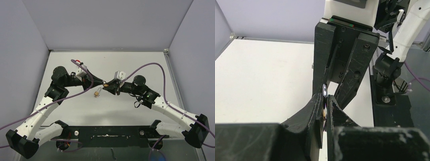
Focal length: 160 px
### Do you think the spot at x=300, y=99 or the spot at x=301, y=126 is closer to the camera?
spot at x=301, y=126

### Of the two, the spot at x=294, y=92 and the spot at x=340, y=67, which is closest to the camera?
spot at x=340, y=67

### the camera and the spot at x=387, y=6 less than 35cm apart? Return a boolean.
true

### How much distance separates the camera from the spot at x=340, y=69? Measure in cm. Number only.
19.5

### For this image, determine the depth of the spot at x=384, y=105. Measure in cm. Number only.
54.7

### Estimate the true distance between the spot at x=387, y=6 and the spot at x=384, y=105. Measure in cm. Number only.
38.8

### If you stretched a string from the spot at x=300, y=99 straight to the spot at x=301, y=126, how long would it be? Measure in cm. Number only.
50.7

